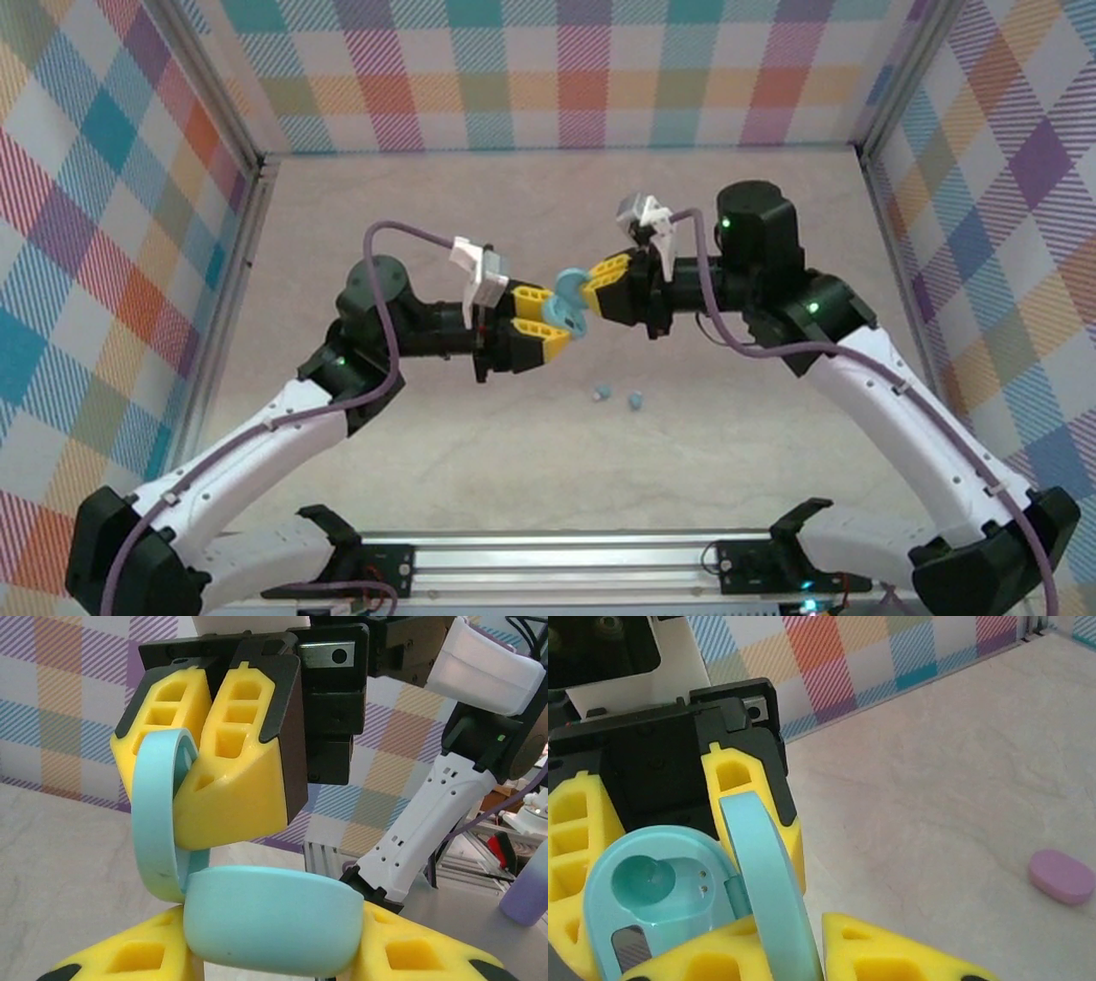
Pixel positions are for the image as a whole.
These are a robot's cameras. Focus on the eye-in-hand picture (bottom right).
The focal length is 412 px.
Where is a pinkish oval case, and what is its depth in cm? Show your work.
Position in the image: (1063, 876)
Opposite edges: (1051, 899), (1070, 857)
Apparent size = √((1070 − 1051)² + (899 − 857)²) = 46 px
True size ≈ 4.8 cm
Distance from the camera = focal length × true size ÷ apparent size = 412 × 4.8 ÷ 46 = 43.0 cm
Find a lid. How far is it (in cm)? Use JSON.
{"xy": [771, 914], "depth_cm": 6.9}
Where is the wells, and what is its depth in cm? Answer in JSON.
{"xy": [654, 885], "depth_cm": 10.6}
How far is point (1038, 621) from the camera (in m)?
0.79
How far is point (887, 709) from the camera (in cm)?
72.1
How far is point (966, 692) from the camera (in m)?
0.69
